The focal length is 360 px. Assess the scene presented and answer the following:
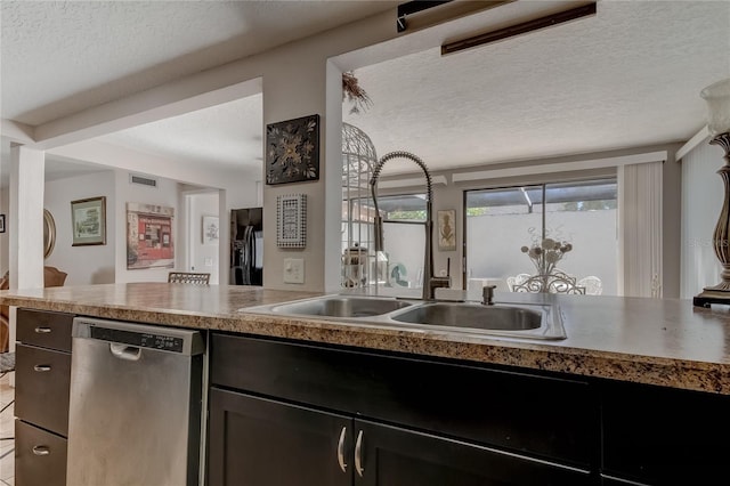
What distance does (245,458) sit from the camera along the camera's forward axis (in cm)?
96

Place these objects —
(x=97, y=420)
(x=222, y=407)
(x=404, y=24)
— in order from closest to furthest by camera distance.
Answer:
(x=222, y=407), (x=97, y=420), (x=404, y=24)

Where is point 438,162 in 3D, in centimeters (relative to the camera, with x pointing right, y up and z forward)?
(99, 108, 489)

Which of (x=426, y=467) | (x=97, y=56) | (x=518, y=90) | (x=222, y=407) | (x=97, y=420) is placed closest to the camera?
(x=426, y=467)

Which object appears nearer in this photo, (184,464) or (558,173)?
(184,464)

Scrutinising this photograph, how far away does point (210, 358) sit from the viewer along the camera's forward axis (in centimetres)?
103

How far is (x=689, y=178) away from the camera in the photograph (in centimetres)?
376

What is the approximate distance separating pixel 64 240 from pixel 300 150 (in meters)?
5.25

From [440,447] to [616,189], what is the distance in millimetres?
4934

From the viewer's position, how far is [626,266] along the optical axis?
14.0ft

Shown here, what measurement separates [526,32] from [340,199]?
3.44ft

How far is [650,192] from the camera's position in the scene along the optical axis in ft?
13.6

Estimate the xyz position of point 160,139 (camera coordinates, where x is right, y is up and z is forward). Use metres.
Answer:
(-2.06, 1.04, 3.67)

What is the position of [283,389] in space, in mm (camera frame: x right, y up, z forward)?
(-204, -367, 912)

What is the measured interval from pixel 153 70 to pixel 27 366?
159 centimetres

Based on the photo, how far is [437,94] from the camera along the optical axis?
8.70 ft

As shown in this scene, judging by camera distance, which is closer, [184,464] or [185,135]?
[184,464]

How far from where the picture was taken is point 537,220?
500 centimetres

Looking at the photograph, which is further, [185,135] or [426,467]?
[185,135]

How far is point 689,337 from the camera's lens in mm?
734

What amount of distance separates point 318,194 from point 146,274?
438cm

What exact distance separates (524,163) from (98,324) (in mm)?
4835

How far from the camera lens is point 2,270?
596cm
